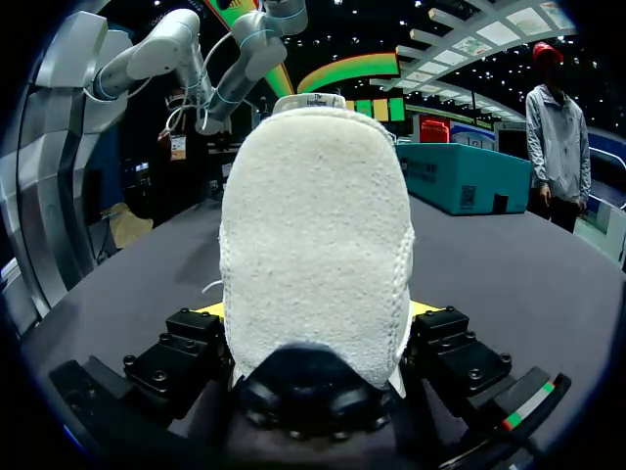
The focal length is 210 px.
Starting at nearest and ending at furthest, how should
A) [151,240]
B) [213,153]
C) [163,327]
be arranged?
[163,327] < [151,240] < [213,153]

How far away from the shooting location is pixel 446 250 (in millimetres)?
225

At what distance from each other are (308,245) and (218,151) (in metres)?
2.329

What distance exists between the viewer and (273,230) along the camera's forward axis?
0.055 meters

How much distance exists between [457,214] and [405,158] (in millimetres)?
267

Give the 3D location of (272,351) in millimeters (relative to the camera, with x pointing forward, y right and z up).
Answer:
(52, -13, -37)

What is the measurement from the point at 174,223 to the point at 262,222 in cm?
43.0

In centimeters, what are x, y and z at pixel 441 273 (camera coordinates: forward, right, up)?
(17.9, 12.6, -4.9)

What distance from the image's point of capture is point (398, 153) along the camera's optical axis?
588 mm

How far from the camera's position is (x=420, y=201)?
46.0cm

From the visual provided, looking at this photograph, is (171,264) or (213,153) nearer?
(171,264)

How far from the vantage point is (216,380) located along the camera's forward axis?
61mm

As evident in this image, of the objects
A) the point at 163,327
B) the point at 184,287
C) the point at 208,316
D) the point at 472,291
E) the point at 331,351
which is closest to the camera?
the point at 331,351

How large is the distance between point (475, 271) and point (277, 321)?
0.219m

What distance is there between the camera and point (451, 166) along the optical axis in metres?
0.331

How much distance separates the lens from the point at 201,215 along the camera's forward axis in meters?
0.417

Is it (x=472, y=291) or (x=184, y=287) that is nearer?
(x=472, y=291)

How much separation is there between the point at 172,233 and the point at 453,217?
0.526 metres

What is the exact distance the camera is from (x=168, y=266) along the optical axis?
20.7cm

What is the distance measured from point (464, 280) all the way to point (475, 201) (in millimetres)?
267

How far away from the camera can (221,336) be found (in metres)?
0.074

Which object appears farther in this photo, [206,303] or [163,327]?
[206,303]

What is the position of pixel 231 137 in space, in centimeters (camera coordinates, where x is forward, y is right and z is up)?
(219.5, -104.0, 105.8)
